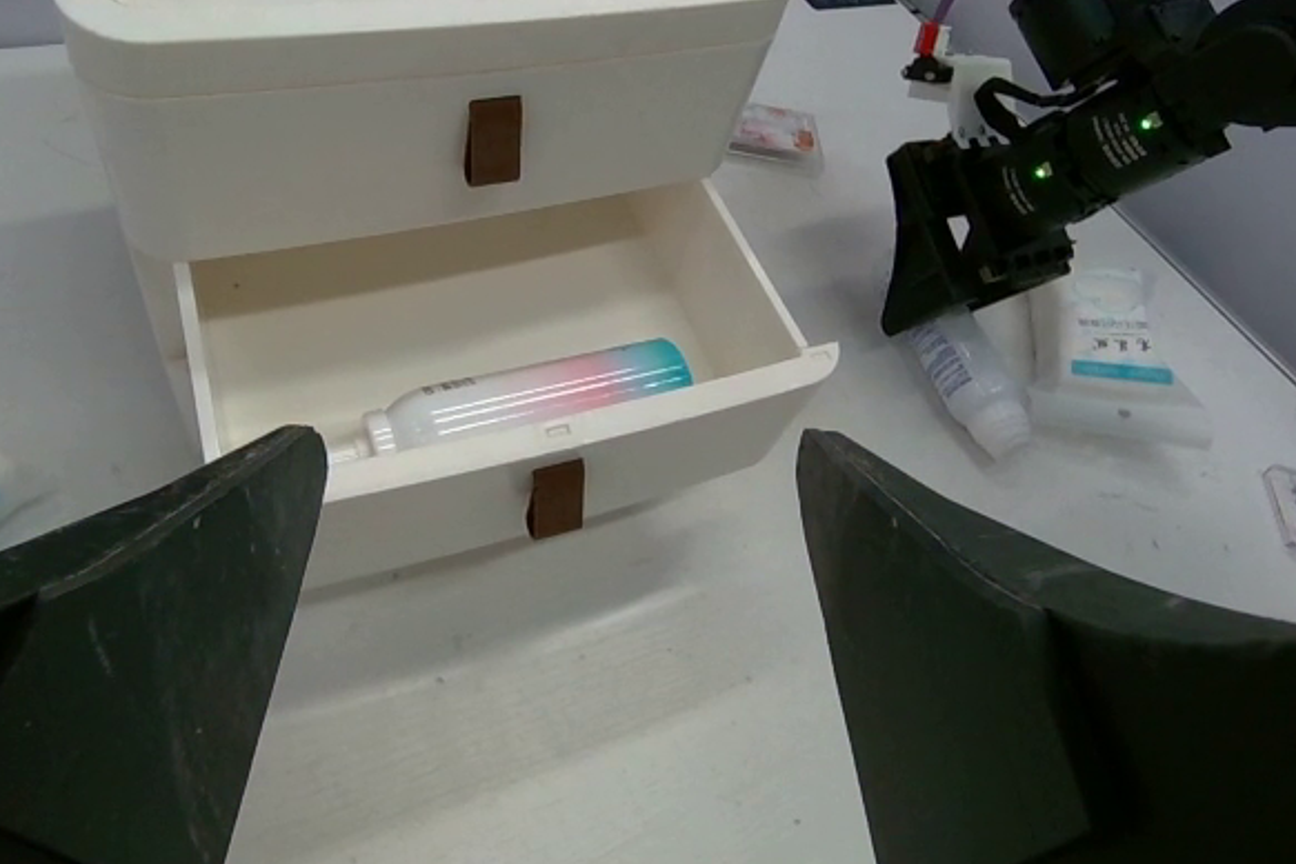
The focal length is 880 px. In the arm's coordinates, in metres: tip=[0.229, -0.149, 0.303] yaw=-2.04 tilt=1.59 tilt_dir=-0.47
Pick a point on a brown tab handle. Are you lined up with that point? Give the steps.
Brown tab handle: at (494, 118)
Going straight down, the gripper lands at: (428, 821)
Error right in the picture: about -0.015 m (measured parallel to the ground, though from here the point appears right of the landing spot)
Error up in the picture: about 0.192 m
Picture right, in the arm's axes = (cos(yaw), sin(yaw)) = (cos(-2.04), sin(-2.04)) = (-0.452, -0.892)
Picture up, in the arm's axes = (-sin(yaw), cos(yaw)) = (0.892, -0.452)
Move = error right * picture right + error up * picture up = -0.015 * (-0.452, -0.892) + 0.192 * (0.892, -0.452) = (0.178, -0.073) m
New position = tip + move = (0.229, -0.149) + (0.178, -0.073) = (0.407, -0.222) m
Distance to move = sqrt(0.178^2 + (-0.073)^2) = 0.192 m
Lined up (within 0.02 m)? 0.192 >= 0.02, so no
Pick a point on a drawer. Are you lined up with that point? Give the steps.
Drawer: at (301, 336)
Going straight down, the gripper lands at: (428, 821)
Error right in the picture: about -0.086 m
Error up in the picture: about 0.179 m
Picture right, in the arm's axes = (cos(yaw), sin(yaw)) = (cos(-2.04), sin(-2.04)) = (-0.452, -0.892)
Picture up, in the arm's axes = (-sin(yaw), cos(yaw)) = (0.892, -0.452)
Move = error right * picture right + error up * picture up = -0.086 * (-0.452, -0.892) + 0.179 * (0.892, -0.452) = (0.199, -0.004) m
New position = tip + move = (0.229, -0.149) + (0.199, -0.004) = (0.428, -0.153) m
Distance to move = sqrt(0.199^2 + (-0.004)^2) = 0.199 m
Lined up (within 0.02 m)? 0.199 >= 0.02, so no
